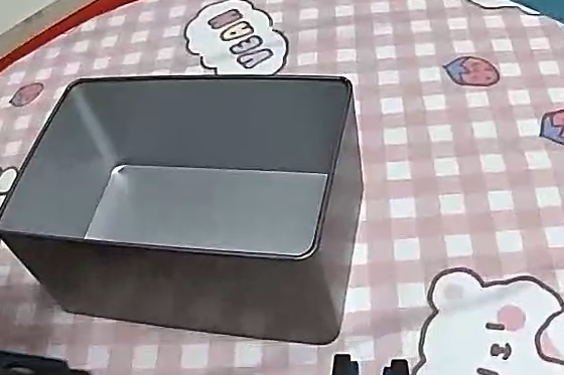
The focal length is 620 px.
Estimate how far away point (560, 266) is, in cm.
27.5
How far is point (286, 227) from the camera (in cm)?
29.7
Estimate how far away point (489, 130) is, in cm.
32.7
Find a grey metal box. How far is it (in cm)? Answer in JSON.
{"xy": [167, 199], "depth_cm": 31.3}
